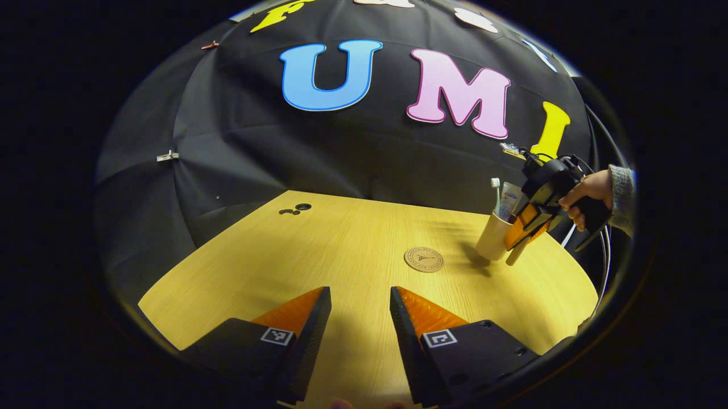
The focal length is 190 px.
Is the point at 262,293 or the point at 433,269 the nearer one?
the point at 262,293

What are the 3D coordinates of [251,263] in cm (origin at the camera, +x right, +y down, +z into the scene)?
(-22.1, 12.5, 29.0)

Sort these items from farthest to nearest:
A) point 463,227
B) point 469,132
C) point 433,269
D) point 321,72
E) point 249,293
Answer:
1. point 463,227
2. point 469,132
3. point 321,72
4. point 433,269
5. point 249,293

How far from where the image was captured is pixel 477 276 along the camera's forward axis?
0.311 m

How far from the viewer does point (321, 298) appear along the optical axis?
0.409ft

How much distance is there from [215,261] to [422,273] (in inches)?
16.84

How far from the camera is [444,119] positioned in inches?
17.78

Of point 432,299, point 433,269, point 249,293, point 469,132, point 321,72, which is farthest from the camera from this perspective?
point 469,132

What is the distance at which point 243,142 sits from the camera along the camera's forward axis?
0.512 meters

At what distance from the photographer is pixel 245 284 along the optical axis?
238mm

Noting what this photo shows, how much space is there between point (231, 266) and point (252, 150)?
0.472 metres

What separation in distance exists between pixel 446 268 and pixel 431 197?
1.150ft

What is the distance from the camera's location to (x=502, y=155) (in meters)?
0.473

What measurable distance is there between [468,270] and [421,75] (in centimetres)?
60.3

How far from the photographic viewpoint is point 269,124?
492 millimetres

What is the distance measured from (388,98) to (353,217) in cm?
41.9

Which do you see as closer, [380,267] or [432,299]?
[432,299]

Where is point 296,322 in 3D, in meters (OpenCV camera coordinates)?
(-0.043, 0.082, 0.087)

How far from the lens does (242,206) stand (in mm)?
630

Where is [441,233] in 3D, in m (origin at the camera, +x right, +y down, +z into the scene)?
(0.227, 0.087, 0.500)

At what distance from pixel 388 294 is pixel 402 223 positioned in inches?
11.61

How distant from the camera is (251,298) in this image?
0.215 m

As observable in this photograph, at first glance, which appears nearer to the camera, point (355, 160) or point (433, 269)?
point (433, 269)
